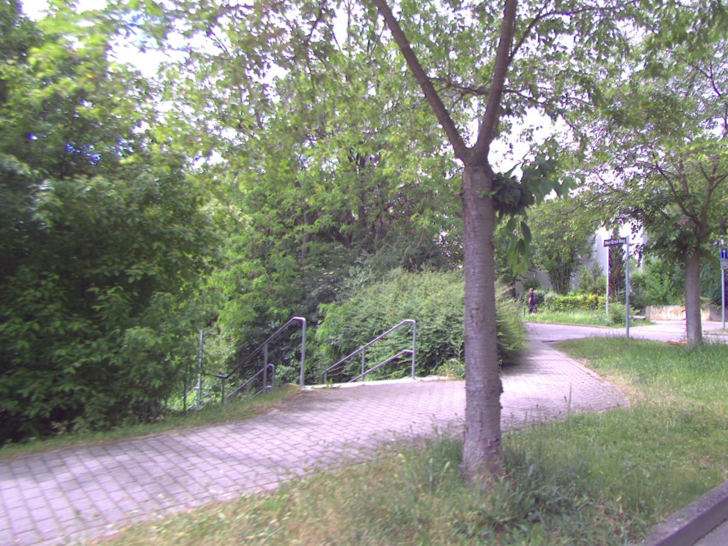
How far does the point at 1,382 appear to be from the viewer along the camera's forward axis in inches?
228

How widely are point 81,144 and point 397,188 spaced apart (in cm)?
396

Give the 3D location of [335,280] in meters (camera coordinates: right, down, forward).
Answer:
(-0.83, 0.23, 16.06)

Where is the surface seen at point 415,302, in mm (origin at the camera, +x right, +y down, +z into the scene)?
(1015, 551, 10325)

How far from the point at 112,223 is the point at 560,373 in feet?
23.1

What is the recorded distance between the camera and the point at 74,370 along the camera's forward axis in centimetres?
638

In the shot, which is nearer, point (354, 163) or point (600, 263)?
point (354, 163)

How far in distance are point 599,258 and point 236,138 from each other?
33.6 metres

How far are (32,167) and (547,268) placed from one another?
30766 mm

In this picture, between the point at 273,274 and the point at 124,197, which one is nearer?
the point at 124,197

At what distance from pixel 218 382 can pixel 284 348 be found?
5.14 m

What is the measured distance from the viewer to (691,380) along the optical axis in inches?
290

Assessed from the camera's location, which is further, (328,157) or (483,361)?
(483,361)

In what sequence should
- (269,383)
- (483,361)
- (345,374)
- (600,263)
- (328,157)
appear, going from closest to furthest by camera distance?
(328,157), (483,361), (345,374), (269,383), (600,263)

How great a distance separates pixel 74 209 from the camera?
19.0ft

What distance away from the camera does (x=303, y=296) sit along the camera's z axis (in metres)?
16.9

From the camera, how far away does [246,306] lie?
1633cm

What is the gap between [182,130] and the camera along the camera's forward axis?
14.6ft

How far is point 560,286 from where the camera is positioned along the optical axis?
110 ft

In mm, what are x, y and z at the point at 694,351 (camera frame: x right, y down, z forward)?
(6032, 1368, 9252)

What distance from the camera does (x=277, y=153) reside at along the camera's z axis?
17.0 feet

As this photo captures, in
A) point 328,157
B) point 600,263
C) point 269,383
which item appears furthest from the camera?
point 600,263

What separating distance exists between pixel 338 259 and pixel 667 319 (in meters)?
16.8
